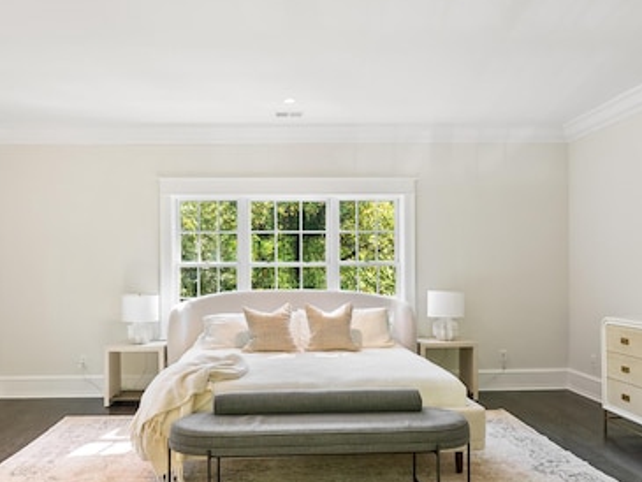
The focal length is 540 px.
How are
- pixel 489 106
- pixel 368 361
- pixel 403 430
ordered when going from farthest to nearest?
1. pixel 489 106
2. pixel 368 361
3. pixel 403 430

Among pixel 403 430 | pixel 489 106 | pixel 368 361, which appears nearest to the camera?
pixel 403 430

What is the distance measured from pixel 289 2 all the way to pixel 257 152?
272 centimetres

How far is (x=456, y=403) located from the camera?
133 inches

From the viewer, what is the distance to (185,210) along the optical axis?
224 inches

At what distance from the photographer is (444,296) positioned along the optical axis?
531 cm

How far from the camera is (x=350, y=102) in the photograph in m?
4.85

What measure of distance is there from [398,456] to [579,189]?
361 cm

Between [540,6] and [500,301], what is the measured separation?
3299 mm

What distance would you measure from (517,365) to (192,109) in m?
4.14

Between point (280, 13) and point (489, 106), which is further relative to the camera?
point (489, 106)

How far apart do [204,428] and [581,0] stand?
3.07m

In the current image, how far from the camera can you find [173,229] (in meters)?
5.61

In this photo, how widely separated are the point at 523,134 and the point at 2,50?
15.7 feet

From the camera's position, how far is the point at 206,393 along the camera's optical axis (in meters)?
3.26

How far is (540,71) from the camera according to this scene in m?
4.23

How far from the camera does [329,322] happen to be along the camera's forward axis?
4.74 metres

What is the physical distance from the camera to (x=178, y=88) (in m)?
4.41

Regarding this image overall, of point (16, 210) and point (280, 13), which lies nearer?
point (280, 13)

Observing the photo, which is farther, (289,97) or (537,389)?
(537,389)

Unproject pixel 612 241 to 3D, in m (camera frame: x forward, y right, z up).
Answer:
(5.17, 2.68, -0.02)

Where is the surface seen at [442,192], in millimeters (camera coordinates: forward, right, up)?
(5809, 1257, 490)

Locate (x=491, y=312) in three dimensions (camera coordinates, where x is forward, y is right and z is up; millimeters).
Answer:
(5752, 1776, -760)
